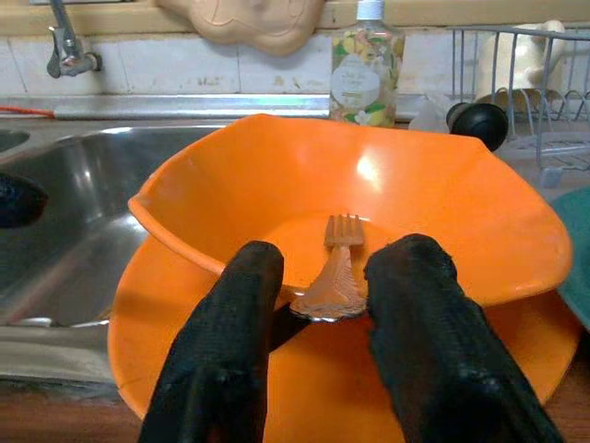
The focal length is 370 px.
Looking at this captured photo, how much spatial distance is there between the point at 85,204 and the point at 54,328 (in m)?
0.395

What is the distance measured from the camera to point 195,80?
58.4cm

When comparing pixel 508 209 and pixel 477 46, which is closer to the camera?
pixel 508 209

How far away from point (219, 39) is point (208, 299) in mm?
546

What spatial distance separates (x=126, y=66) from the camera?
0.591 meters

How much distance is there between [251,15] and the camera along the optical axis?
20.14 inches

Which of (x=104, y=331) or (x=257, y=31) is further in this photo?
(x=257, y=31)

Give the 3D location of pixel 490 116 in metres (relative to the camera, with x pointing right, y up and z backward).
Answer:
(0.168, 0.086, -0.316)

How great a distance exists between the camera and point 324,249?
8.87 inches

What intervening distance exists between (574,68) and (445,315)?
1.931ft

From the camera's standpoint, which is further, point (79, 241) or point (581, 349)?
point (79, 241)

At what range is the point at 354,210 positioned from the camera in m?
0.250

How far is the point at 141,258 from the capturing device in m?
0.204

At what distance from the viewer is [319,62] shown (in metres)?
0.544

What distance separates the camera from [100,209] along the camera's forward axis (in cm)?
55.2

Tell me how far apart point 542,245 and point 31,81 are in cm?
76.1

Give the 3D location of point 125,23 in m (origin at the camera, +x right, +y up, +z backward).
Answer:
(-0.260, 0.298, -0.570)

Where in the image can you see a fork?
[336, 269]
